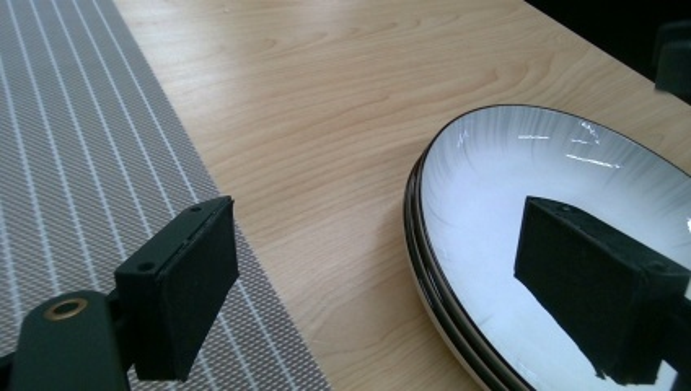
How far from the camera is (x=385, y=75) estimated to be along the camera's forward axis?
29.1 centimetres

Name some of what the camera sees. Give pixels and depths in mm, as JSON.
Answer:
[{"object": "plate", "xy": [507, 186], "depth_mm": 207}]

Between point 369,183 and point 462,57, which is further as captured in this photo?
point 462,57

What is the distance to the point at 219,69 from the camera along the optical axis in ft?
0.822

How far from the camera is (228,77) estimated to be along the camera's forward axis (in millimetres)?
247

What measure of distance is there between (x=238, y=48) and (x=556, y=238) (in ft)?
0.857

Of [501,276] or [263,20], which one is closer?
[501,276]

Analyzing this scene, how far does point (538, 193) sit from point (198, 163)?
19.9 cm

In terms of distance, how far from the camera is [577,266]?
0.077 metres

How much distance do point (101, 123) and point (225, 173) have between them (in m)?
0.077

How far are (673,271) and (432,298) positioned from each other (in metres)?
0.082

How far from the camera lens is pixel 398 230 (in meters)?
0.198

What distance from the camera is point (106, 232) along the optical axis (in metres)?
0.161

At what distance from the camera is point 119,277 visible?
0.062 metres

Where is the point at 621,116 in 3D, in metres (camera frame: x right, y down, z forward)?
(0.266, -0.076, 0.338)

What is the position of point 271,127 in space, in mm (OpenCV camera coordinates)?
(-47, -43, 226)

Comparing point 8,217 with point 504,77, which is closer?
point 8,217

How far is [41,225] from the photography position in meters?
0.156
